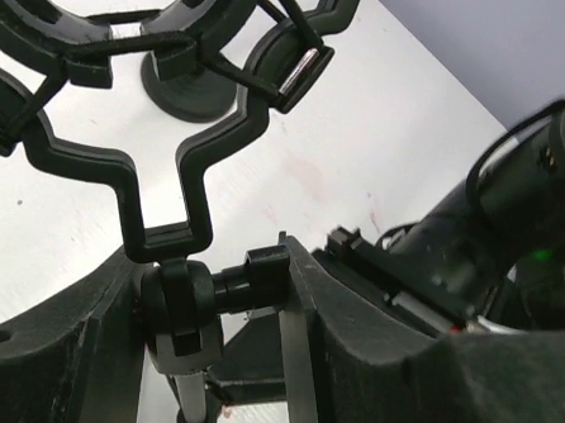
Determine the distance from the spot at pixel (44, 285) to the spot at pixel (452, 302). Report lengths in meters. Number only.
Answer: 0.309
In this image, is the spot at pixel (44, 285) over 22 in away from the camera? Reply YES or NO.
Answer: NO.
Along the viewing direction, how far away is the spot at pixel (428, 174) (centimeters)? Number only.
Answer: 66.9
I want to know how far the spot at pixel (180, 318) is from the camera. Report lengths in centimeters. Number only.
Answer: 11.8
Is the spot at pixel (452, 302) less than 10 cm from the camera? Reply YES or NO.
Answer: NO.
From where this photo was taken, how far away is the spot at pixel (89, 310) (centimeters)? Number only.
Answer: 8.7
